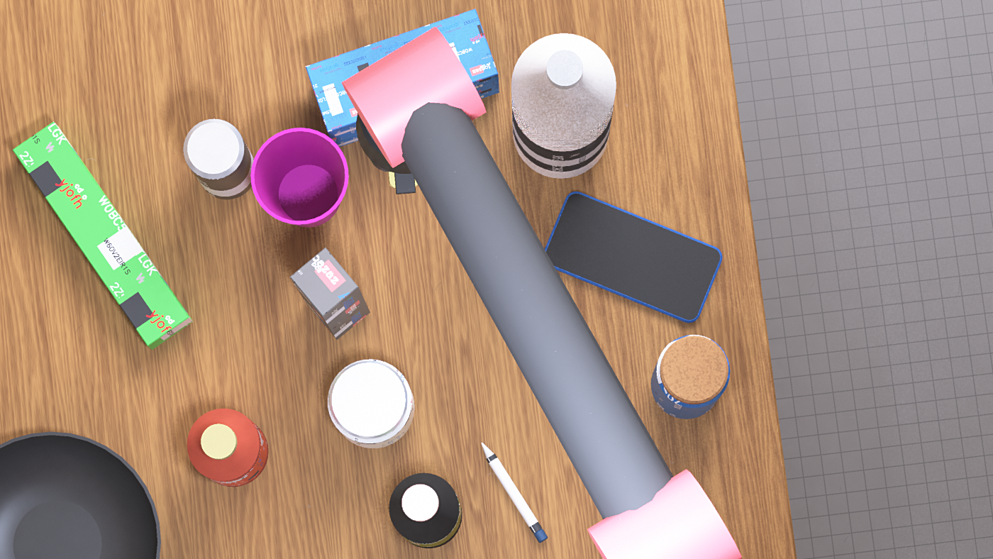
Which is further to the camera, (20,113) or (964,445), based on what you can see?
(964,445)

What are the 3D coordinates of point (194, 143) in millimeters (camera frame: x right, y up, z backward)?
(-263, 118, -2753)

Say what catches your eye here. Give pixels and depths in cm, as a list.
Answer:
- box (330, 293): 266.8 cm
- phone (633, 257): 286.4 cm

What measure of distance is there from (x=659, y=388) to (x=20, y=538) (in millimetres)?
596

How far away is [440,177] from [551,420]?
189 mm

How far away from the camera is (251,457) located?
9.026 feet

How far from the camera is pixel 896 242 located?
3.548 meters

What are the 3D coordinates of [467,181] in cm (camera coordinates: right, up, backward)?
(-2.0, 6.7, -216.0)

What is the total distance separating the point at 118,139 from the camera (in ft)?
9.481

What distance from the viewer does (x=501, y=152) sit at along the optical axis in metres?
2.885

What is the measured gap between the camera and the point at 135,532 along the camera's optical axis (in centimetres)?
283.1

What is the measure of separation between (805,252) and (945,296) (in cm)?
16.4

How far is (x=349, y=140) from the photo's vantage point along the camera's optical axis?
9.422 feet

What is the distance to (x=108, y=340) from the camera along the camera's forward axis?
286.8 centimetres

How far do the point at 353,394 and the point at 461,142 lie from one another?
630mm

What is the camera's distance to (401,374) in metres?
2.786

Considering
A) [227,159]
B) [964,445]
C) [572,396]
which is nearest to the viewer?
[572,396]

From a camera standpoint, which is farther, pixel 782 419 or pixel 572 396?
pixel 782 419
